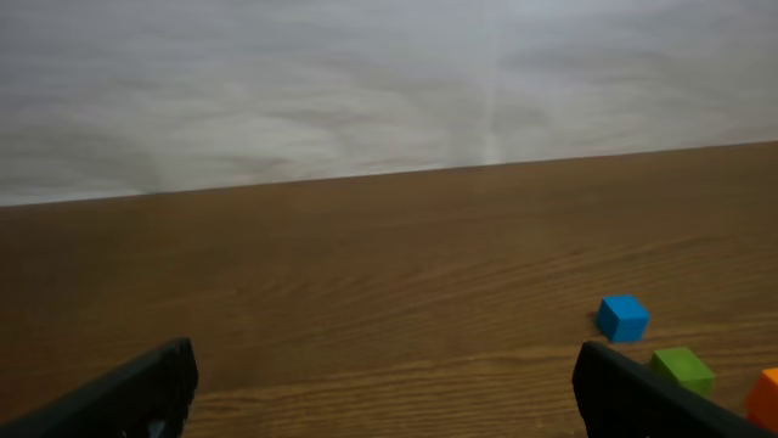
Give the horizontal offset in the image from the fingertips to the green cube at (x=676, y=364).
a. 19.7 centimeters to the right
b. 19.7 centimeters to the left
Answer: a.
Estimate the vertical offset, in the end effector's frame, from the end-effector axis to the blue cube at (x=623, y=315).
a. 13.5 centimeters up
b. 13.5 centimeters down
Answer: b.
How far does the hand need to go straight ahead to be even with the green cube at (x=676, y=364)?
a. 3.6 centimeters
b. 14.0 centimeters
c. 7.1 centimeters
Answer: b.
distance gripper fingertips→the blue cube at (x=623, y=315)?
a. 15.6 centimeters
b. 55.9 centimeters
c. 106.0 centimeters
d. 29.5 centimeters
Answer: d.
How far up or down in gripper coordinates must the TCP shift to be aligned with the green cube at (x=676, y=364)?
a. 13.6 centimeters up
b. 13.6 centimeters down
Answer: b.
